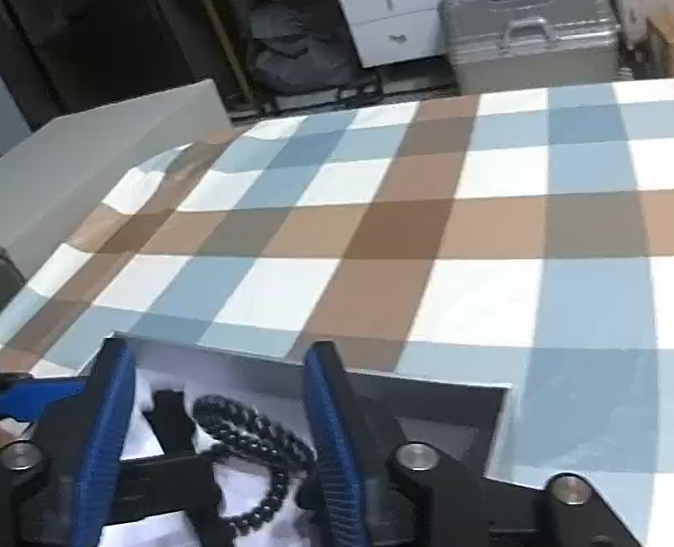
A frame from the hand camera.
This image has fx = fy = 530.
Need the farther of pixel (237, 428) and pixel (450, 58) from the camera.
pixel (450, 58)

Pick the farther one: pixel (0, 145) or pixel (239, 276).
pixel (0, 145)

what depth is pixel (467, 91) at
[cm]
135.0 cm

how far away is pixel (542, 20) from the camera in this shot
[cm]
115.0 cm

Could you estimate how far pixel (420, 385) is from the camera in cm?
16.8 cm

